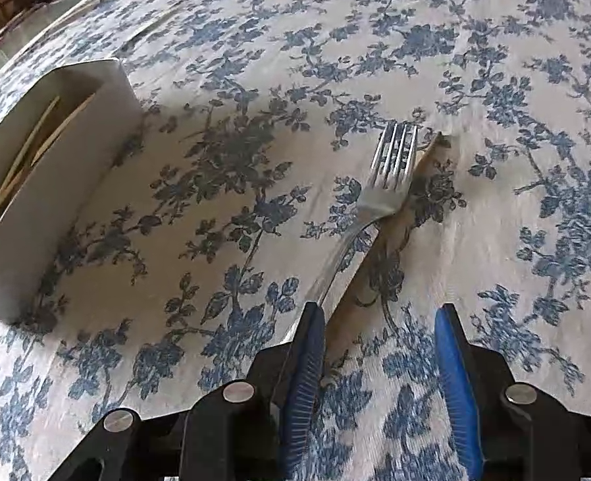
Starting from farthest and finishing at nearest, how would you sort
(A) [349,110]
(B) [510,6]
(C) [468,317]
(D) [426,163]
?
1. (B) [510,6]
2. (A) [349,110]
3. (D) [426,163]
4. (C) [468,317]

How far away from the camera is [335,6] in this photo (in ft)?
1.221

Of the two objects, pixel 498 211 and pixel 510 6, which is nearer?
pixel 498 211

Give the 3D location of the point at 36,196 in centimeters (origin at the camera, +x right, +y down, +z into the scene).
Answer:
(-16.8, -2.4, 22.0)

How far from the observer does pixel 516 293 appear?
17.0 centimetres

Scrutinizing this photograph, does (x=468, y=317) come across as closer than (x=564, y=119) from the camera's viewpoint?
Yes

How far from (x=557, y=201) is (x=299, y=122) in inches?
6.81

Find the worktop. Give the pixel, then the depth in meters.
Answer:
(580, 141), 0.211 meters

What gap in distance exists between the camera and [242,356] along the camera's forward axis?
183mm

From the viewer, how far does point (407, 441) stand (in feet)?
0.479

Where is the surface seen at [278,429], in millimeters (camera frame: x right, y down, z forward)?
(-5, 37, 74)

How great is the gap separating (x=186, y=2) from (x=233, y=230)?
16.22 inches

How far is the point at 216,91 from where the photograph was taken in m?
0.310

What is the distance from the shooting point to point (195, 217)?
0.237m

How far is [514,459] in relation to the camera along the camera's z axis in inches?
2.29

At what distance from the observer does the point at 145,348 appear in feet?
0.639

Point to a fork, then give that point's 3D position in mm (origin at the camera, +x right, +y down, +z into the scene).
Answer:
[382, 188], at (48, -29, 221)

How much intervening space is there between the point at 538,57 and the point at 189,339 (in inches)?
13.13
